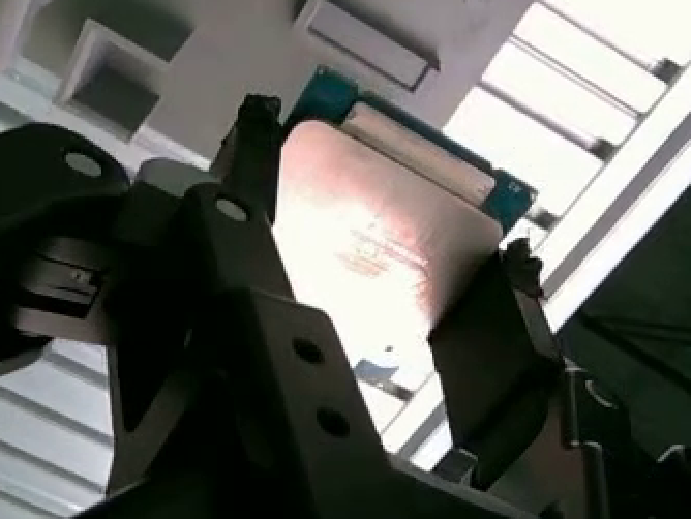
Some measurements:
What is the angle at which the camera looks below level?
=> 58 degrees
